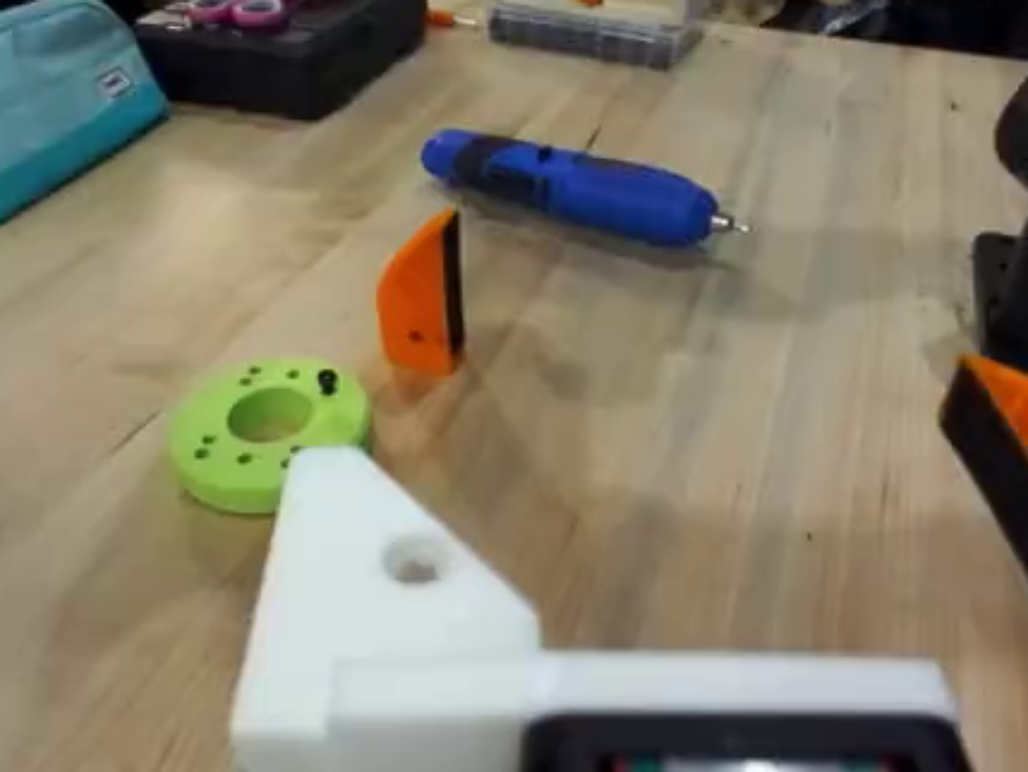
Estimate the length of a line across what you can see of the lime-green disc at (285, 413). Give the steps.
True span ≈ 8.3 cm
Edge pixels: (185, 488), (341, 372)
Apparent span = √((341 − 185)² + (488 − 372)²) = 194 px
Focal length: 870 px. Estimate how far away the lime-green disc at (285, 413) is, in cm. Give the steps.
Depth = focal length × true span ÷ apparent span = 870 × 8.3 ÷ 194 = 37.2 cm
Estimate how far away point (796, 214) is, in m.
0.596
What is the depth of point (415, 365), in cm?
45.0
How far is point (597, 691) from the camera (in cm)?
8.5
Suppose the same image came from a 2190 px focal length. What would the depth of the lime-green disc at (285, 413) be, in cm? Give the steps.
Depth = focal length × true span ÷ apparent span = 2190 × 8.3 ÷ 194 = 93.7 cm
